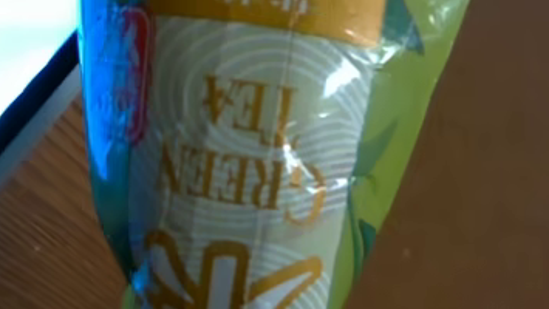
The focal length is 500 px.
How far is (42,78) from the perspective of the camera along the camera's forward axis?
121 mm

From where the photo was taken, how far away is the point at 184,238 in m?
0.060

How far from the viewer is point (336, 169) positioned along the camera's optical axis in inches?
2.44

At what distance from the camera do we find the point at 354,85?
0.061 meters

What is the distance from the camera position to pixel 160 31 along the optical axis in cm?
5.9

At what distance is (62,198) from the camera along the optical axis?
0.213 metres

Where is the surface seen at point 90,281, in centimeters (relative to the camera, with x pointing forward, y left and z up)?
(22.5, 8.5, -5.9)

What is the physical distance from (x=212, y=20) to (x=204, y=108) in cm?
1.0

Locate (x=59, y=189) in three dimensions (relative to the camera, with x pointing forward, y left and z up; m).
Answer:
(0.213, 0.095, -0.015)

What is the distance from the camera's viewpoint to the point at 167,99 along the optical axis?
5.9cm

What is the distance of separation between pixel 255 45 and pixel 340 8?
11 mm

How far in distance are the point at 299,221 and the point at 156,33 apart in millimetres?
28

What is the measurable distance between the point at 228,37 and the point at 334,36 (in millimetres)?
12

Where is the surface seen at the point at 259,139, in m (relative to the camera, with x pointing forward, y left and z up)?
(0.058, 0.002, 0.002)

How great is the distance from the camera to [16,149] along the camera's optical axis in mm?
120

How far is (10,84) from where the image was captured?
114 millimetres

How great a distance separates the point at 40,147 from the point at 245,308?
0.576 feet

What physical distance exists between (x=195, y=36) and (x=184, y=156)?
0.014 meters
